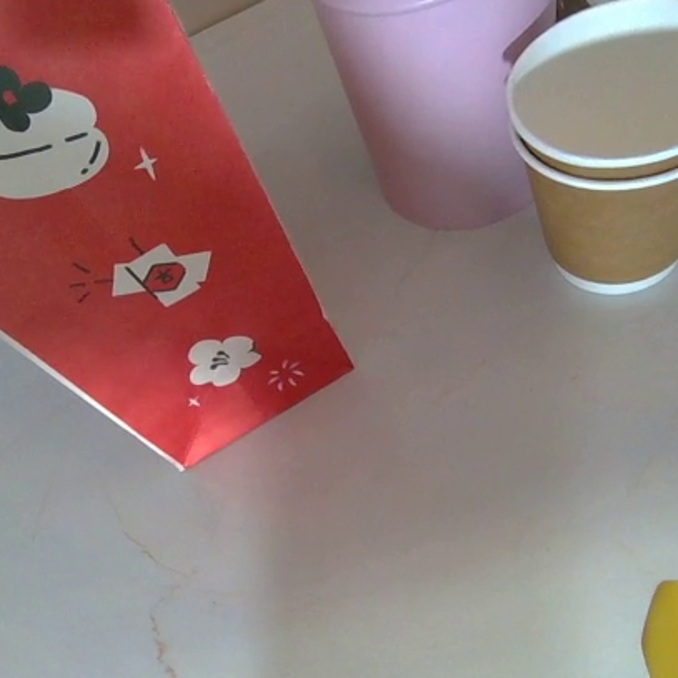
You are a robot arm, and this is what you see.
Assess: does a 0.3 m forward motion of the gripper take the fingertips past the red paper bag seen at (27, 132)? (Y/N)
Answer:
Y
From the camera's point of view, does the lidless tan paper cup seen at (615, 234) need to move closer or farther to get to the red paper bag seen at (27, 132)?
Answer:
closer
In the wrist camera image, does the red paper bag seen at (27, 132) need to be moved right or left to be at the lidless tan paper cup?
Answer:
right
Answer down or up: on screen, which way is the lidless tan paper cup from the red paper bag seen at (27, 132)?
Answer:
down
